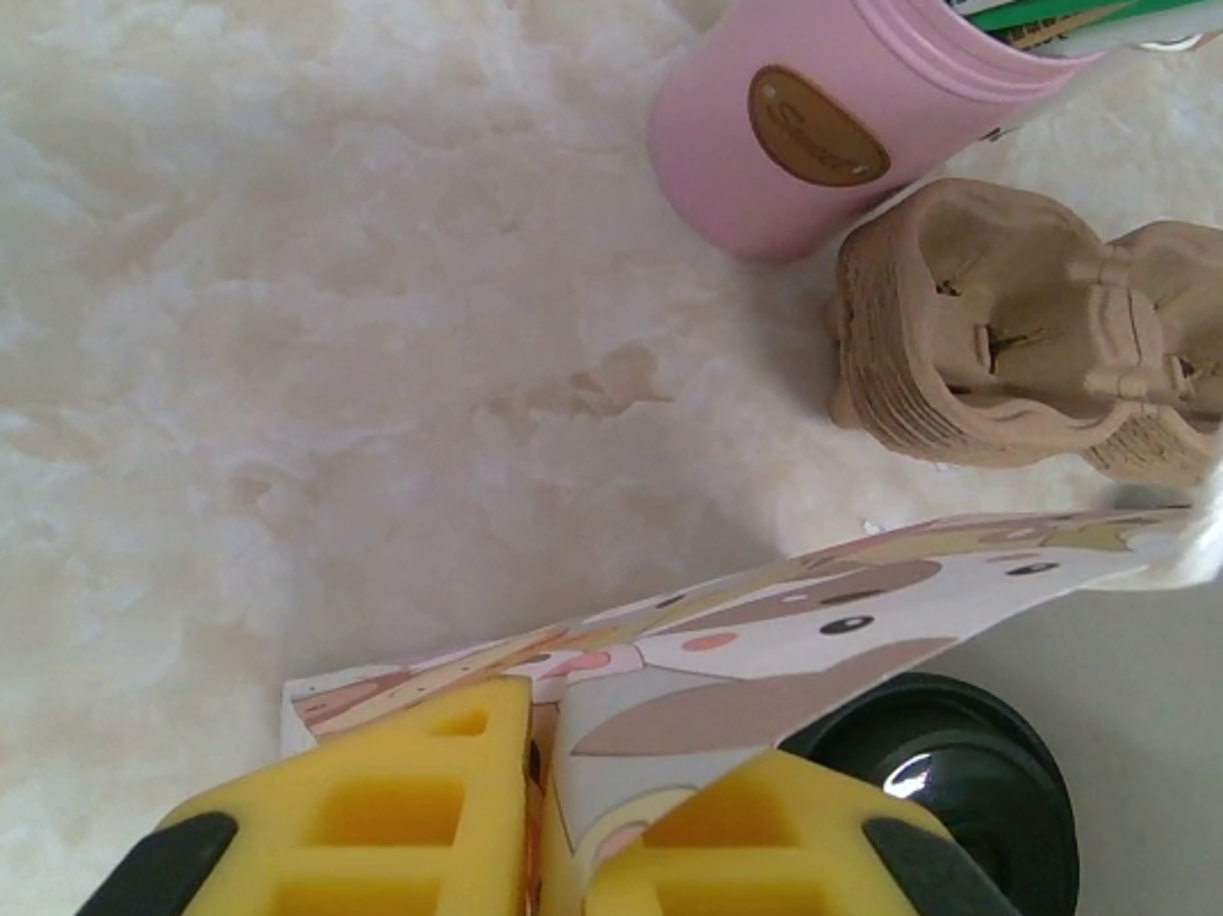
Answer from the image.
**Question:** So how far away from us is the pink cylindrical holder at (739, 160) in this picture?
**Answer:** 349 mm.

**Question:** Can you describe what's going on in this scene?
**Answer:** A yellow gripper is closed around a piece of paper or a paper bag printed with cartoon animal faces, above a pale marbled surface. Nearby are a pink cylindrical container with things sticking out of it and a stack of brown molded-pulp trays. A shiny, dark round object sits partly hidden behind the gripper.

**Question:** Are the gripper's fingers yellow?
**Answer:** Yes, they're yellow.

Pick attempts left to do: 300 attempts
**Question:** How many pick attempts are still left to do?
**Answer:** 300 attempts

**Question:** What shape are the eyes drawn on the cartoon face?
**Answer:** The eyes are drawn as dark ovals.

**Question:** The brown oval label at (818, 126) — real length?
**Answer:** 56 mm.

